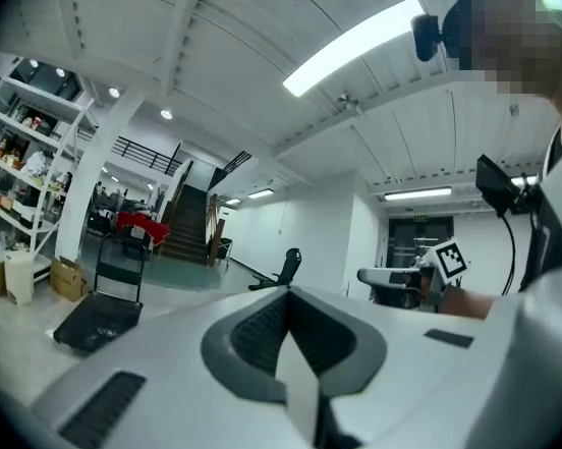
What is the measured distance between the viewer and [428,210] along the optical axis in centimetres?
300.8

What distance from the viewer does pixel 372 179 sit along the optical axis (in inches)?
109.18

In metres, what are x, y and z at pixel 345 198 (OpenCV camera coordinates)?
(1.207, -0.486, 2.684)

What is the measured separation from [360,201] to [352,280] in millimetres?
1512

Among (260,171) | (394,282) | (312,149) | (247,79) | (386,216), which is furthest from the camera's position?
(386,216)

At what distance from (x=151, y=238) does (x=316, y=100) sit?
396.4 centimetres

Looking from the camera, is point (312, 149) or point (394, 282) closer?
point (394, 282)

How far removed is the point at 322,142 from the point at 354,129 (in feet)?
1.833

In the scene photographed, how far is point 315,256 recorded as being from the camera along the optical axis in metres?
2.879

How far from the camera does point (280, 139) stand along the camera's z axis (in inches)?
91.63

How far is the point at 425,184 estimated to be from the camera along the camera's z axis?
212.3cm

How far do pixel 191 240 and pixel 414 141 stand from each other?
536.3cm

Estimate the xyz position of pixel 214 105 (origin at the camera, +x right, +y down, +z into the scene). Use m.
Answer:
(-1.003, -1.724, 1.780)

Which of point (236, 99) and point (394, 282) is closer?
point (394, 282)

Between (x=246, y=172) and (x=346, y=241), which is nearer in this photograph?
(x=346, y=241)

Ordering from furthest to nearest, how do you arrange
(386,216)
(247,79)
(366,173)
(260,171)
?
(386,216) > (260,171) > (366,173) > (247,79)

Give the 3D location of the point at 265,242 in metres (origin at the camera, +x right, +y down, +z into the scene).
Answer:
(-0.443, 0.517, 4.288)

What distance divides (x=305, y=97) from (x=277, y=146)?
1.137 meters

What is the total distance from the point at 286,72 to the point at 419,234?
15.934 feet

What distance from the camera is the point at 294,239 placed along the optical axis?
342.3cm

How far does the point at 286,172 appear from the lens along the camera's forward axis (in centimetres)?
341.9

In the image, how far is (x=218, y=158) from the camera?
26.474 ft

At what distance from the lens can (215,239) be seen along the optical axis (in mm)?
3839
